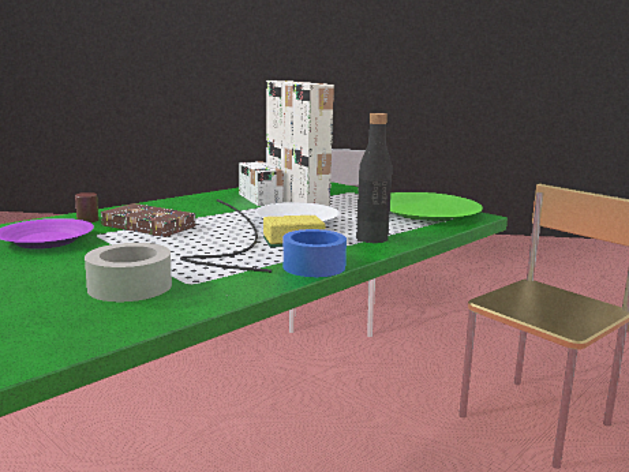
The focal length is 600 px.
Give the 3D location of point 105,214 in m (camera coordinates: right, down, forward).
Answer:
(-0.393, -0.041, 1.143)

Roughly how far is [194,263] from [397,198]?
0.610m

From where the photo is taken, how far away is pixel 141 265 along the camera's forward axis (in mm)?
793

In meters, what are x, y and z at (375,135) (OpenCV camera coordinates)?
(0.109, -0.178, 1.045)

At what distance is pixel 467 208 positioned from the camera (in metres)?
1.327

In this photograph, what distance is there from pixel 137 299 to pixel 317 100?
2.024ft

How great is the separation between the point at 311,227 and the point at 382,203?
0.135 m

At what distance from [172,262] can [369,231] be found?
350mm

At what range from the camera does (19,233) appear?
1.061 metres

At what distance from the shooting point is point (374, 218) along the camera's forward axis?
1.071 metres

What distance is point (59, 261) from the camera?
37.40 inches

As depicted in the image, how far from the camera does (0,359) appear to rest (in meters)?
0.642

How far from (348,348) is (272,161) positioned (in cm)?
154.1

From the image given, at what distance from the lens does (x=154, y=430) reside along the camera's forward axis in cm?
213.9

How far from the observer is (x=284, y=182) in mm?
1373

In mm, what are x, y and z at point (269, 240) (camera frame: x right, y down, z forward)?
(-78, 8, 1044)

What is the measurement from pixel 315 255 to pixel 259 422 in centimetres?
146.6

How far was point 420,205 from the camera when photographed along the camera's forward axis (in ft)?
4.520
